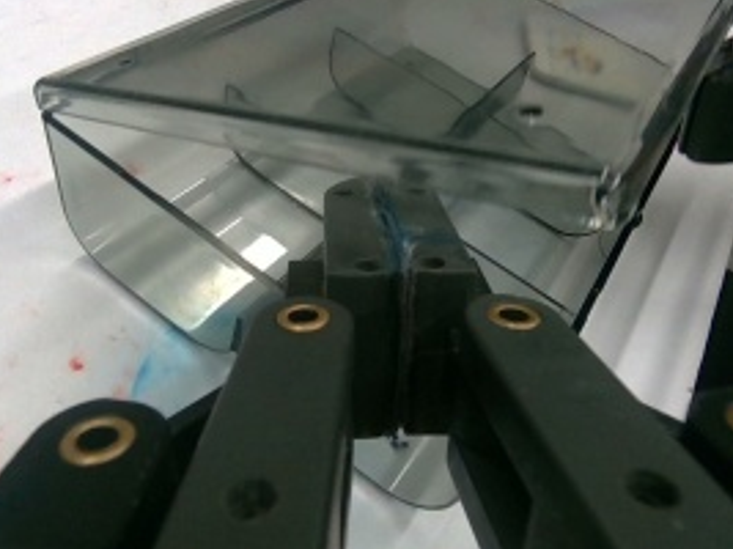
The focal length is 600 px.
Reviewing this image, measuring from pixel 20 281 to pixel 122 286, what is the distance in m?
0.025

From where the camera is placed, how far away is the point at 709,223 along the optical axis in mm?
248

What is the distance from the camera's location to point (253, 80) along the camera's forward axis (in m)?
0.190

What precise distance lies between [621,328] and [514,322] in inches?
5.51

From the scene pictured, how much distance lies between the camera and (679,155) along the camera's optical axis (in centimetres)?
27.7

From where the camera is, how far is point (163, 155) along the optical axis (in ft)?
0.594

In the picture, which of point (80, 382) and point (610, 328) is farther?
point (610, 328)

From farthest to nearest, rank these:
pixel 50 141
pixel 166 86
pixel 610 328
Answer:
pixel 610 328, pixel 166 86, pixel 50 141

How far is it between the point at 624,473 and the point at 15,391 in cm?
13.4

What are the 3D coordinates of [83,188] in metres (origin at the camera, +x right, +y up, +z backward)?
(-0.067, 0.020, -0.137)

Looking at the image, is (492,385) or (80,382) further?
(80,382)

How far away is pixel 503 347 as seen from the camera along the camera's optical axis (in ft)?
0.227

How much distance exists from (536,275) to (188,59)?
129 millimetres

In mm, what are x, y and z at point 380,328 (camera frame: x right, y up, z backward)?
(2, -7, -82)

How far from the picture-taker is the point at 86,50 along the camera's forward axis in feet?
0.713

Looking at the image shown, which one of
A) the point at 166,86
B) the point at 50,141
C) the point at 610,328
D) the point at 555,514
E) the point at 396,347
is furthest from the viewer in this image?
the point at 610,328

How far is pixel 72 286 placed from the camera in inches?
6.12

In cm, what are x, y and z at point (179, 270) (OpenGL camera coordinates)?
(-4.3, 0.1, -13.6)

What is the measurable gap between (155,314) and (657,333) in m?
0.159

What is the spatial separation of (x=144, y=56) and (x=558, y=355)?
5.30 inches

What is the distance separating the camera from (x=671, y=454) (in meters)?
0.053

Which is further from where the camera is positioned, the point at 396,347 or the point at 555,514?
the point at 396,347

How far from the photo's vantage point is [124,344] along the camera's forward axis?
14.9 centimetres
